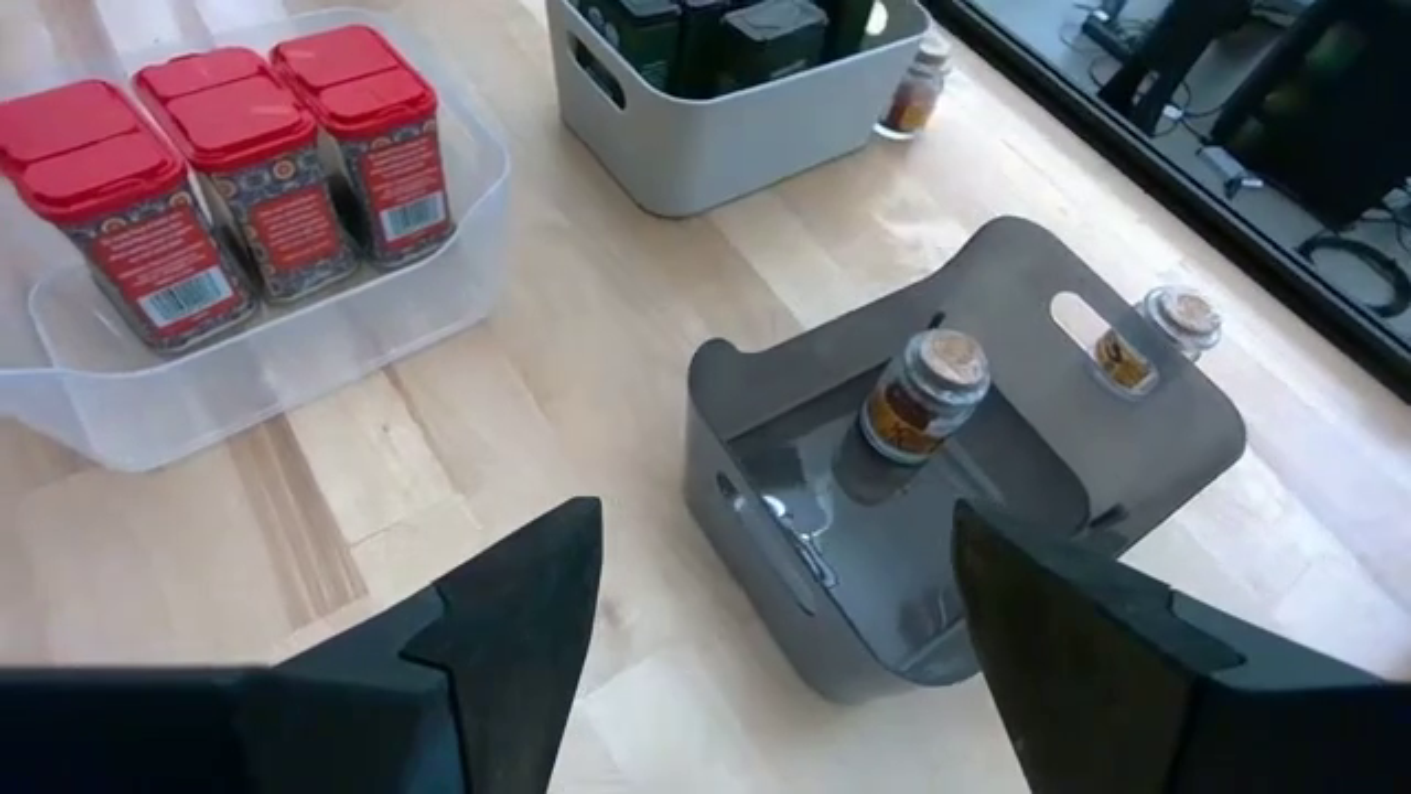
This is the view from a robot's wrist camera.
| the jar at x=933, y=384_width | 0.040m. |
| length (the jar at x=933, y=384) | 0.066m. |
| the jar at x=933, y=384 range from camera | 0.296m. |
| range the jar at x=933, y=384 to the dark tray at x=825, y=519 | 0.075m. |
